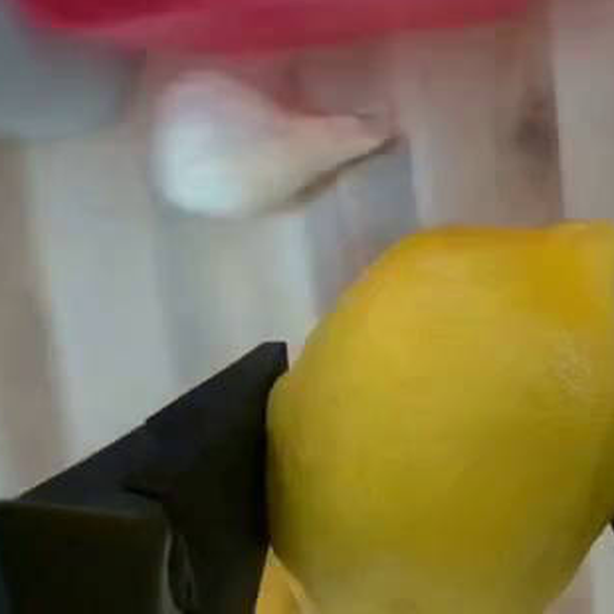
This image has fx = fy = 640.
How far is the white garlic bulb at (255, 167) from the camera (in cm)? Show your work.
Actual size ≈ 3.1 cm
Opposite edges: (239, 217), (276, 106)
Apparent size = √((276 - 239)² + (217 - 106)²) = 117 px
Distance = focal length · actual size / apparent size = 640 · 3.1 / 117 = 17.0 cm
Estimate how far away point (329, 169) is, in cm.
18.7
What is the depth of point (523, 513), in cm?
7.2
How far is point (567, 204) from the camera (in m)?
0.19
